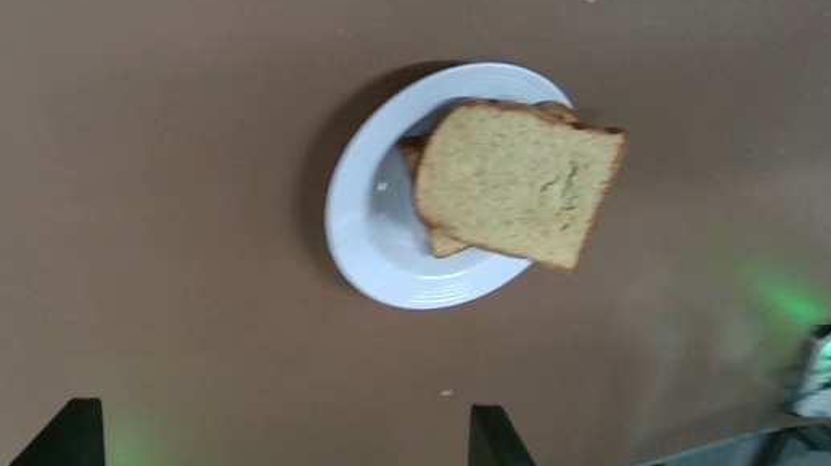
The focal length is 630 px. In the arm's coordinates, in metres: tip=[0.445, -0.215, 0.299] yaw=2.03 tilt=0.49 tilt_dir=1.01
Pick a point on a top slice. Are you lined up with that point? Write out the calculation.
Top slice: at (511, 180)
Going straight down, the gripper lands at: (188, 88)
Error right in the image ≈ 0.218 m
Error up in the image ≈ -0.072 m
Image right, in the arm's axes = (cos(yaw), sin(yaw)) = (cos(2.03), sin(2.03)) = (-0.443, 0.896)
Image up, in the arm's axes = (-sin(yaw), cos(yaw)) = (-0.896, -0.443)
Move = error right × image right + error up × image up = 0.218 × (-0.443, 0.896) + (-0.072) × (-0.896, -0.443) = (-0.032, 0.227) m
New position = tip + move = (0.445, -0.215) + (-0.032, 0.227) = (0.413, 0.012) m
Length of the move = √((-0.032)² + 0.227²) = 0.229 m
Lined up (within 0.02 m)? 0.229 ≥ 0.02, so no
